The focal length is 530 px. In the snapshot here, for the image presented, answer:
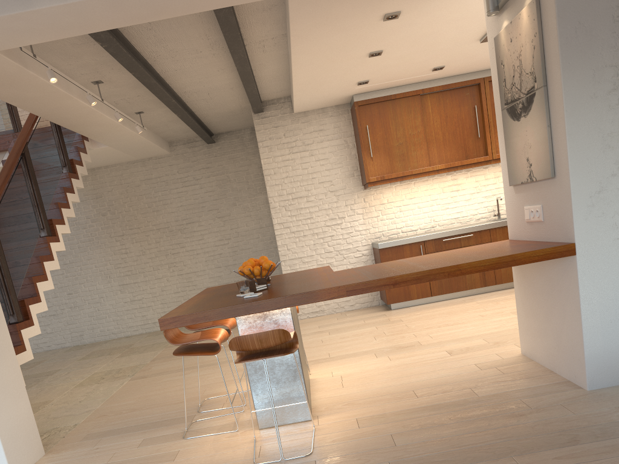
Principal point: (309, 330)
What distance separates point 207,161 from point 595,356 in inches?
281

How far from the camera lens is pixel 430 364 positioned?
4399mm

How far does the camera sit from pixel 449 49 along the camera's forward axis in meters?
5.48

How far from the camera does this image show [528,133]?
11.0 feet

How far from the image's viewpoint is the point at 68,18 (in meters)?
3.14

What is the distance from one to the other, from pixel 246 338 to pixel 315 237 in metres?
4.73

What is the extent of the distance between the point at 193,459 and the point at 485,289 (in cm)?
508

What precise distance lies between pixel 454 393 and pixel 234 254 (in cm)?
610

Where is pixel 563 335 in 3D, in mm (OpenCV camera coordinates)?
(1661, 36, 3444)

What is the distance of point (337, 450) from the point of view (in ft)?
10.1

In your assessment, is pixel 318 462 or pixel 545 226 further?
pixel 545 226

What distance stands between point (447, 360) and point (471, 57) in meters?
3.73

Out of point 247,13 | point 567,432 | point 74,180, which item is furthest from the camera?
point 74,180

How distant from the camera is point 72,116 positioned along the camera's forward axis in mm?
5562

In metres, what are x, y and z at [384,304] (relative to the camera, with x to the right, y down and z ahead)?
(1.09, -0.37, 7.65)

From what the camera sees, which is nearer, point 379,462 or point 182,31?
point 379,462

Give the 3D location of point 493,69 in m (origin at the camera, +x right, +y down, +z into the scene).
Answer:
(1.32, -1.87, 3.78)

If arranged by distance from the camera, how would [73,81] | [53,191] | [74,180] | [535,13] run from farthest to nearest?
[74,180]
[53,191]
[73,81]
[535,13]

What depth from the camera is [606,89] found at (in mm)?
2927

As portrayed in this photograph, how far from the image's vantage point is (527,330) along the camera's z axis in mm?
4028

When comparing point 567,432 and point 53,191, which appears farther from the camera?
point 53,191

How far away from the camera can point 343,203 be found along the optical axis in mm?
7378

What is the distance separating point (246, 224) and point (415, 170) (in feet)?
10.5
